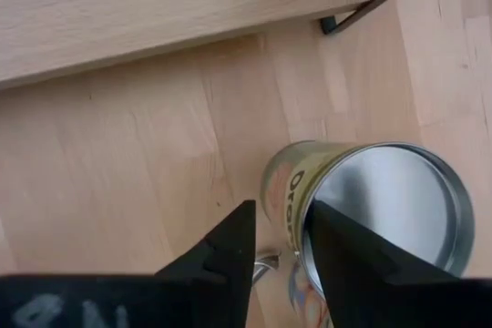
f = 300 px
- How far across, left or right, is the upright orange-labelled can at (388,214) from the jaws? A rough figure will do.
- Right by 4 centimetres.
